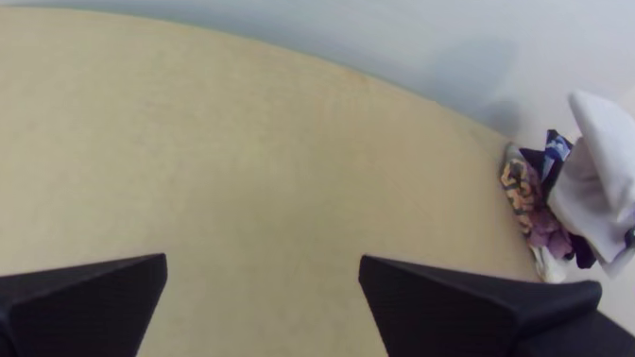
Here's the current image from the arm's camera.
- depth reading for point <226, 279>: 11 in
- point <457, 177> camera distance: 21 in
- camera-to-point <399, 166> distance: 18 in
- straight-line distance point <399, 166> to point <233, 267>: 11 in
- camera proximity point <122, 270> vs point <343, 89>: Point <122, 270>
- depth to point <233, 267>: 11 in
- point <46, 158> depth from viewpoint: 9 in
